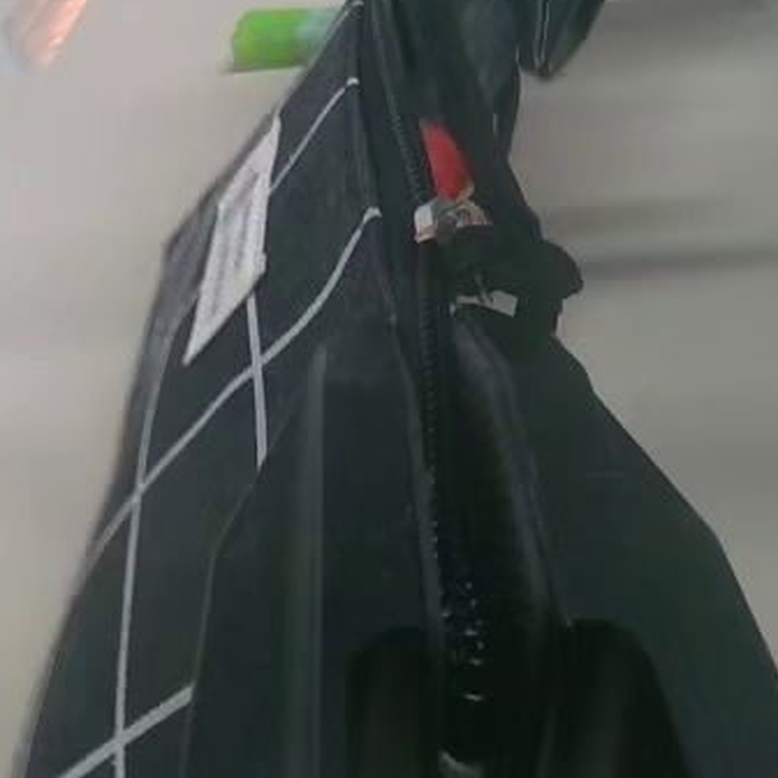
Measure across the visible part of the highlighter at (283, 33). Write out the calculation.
Physical size ≈ 2.5 cm
Edge pixels: (283, 8), (283, 68)
Size in the image = 68 - 8 = 60 px
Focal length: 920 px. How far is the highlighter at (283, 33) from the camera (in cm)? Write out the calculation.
Distance from the camera = focal length * physical size / size in the image = 920 * 2.5 / 60 = 38.3 cm
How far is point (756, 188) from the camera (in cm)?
24.8
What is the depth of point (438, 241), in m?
0.099
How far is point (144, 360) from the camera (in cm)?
25.9
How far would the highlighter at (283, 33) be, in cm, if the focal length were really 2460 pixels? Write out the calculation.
Distance from the camera = focal length * physical size / size in the image = 2460 * 2.5 / 60 = 102.5 cm
